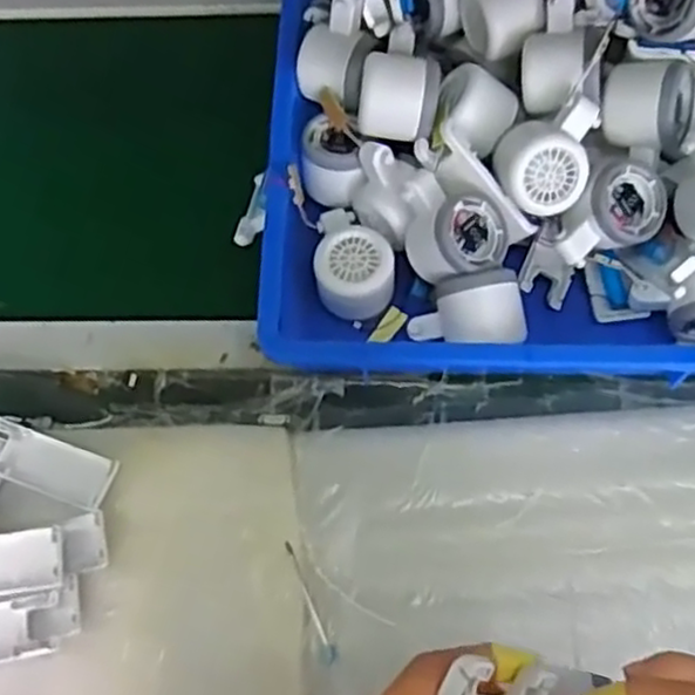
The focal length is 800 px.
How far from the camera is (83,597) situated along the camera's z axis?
0.543 meters

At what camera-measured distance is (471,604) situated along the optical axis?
0.533m

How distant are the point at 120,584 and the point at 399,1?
467 millimetres

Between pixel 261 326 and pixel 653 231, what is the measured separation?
0.922 feet

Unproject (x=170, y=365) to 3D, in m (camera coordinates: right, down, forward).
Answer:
(-0.134, 0.014, 0.614)

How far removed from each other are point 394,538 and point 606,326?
223 mm

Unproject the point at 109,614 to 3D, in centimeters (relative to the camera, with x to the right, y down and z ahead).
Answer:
(-16.1, 18.2, 54.1)

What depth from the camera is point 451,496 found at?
1.837ft

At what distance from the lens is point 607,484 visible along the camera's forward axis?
21.59 inches

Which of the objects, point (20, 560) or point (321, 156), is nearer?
point (20, 560)

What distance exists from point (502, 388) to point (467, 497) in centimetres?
8.7

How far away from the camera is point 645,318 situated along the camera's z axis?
0.584m

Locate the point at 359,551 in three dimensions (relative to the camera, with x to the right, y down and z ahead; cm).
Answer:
(0.9, 14.3, 55.2)

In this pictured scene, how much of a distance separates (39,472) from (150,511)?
0.084 meters

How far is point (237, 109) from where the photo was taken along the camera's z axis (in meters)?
0.808

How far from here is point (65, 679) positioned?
1.756 ft

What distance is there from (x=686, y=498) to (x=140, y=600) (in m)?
0.383

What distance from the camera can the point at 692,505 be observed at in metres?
0.541

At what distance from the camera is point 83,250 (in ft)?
2.640
